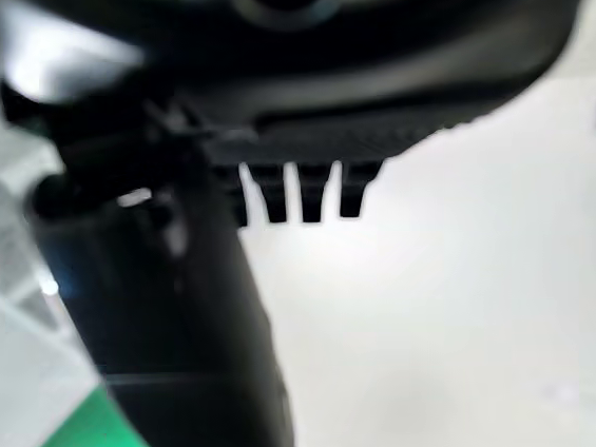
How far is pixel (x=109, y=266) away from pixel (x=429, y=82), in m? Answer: 0.072
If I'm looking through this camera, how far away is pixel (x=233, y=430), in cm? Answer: 10.9
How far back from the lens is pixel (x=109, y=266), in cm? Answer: 6.7
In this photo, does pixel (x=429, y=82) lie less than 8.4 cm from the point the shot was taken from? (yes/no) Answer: Yes.
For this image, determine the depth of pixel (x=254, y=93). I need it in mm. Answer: 56
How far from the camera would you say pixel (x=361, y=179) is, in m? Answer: 0.135
